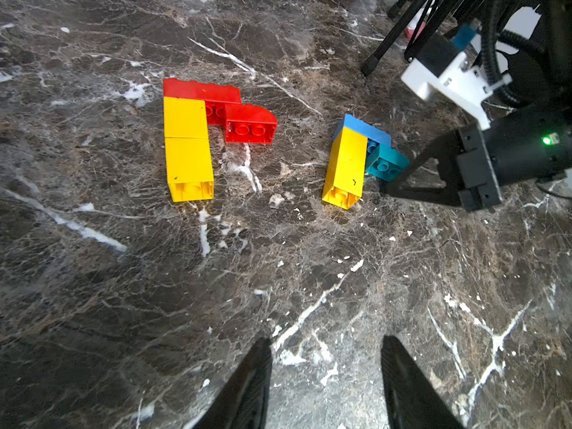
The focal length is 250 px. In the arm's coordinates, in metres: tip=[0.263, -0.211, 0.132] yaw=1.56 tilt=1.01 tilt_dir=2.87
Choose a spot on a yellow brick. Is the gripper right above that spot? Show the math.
Yellow brick: at (342, 192)
Going straight down, the gripper lands at: (265, 346)
Gap right in the picture ≈ 0.058 m
Gap up in the picture ≈ 0.129 m
Picture right, in the arm's axes = (cos(yaw), sin(yaw)) = (cos(1.56), sin(1.56)) = (0.011, 1.000)
Picture up, in the arm's axes = (-sin(yaw), cos(yaw)) = (-1.000, 0.011)
Move = gap right × picture right + gap up × picture up = 0.058 × (0.011, 1.000) + 0.129 × (-1.000, 0.011) = (-0.128, 0.059) m
Goal = tip + move = (0.263, -0.211) + (-0.128, 0.059) = (0.135, -0.152) m
Distance to move = √((-0.128)² + 0.059²) = 0.141 m
Lined up (within 0.02 m)? 0.141 ≥ 0.02, so no
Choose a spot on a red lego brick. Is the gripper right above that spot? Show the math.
Red lego brick: at (250, 120)
Going straight down, the gripper lands at: (265, 346)
Gap right in the picture ≈ -0.040 m
Gap up in the picture ≈ 0.176 m
Picture right, in the arm's axes = (cos(yaw), sin(yaw)) = (cos(1.56), sin(1.56)) = (0.011, 1.000)
Picture up, in the arm's axes = (-sin(yaw), cos(yaw)) = (-1.000, 0.011)
Move = gap right × picture right + gap up × picture up = -0.040 × (0.011, 1.000) + 0.176 × (-1.000, 0.011) = (-0.176, -0.038) m
Goal = tip + move = (0.263, -0.211) + (-0.176, -0.038) = (0.087, -0.249) m
Distance to move = √((-0.176)² + (-0.038)²) = 0.180 m
Lined up (within 0.02 m)? 0.180 ≥ 0.02, so no
